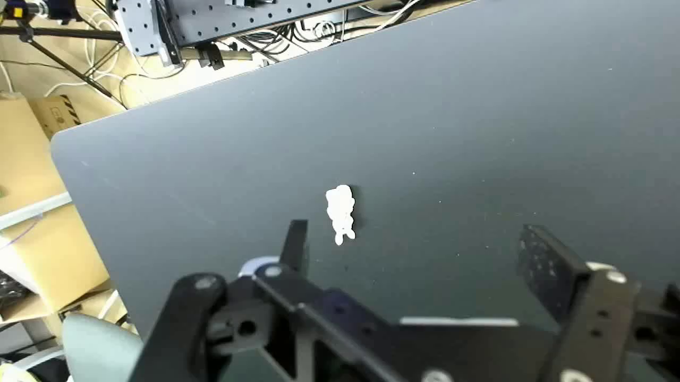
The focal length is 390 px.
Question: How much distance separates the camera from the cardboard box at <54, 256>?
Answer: approx. 156.6 cm

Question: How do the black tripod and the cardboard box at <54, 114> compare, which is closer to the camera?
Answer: the black tripod

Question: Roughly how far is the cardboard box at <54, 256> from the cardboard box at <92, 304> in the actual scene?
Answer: approx. 41.9 cm

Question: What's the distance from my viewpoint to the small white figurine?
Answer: approx. 62.7 cm

